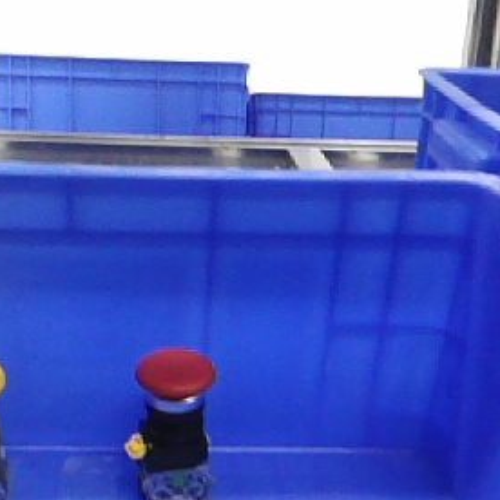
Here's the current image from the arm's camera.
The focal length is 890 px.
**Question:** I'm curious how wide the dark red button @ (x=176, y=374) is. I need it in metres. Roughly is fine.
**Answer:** The dark red button @ (x=176, y=374) is approximately 0.04m in width.

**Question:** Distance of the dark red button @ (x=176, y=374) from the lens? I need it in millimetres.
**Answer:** From the viewpoint of this photo, the dark red button @ (x=176, y=374) is 407mm away.

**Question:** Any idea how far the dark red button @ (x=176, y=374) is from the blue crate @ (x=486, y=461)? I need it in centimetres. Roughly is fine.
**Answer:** Between the dark red button @ (x=176, y=374) and the blue crate @ (x=486, y=461), the distance is 15cm.

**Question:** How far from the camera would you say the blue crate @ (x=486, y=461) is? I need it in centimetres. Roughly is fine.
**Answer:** The camera sees the blue crate @ (x=486, y=461) at a depth of 41cm.

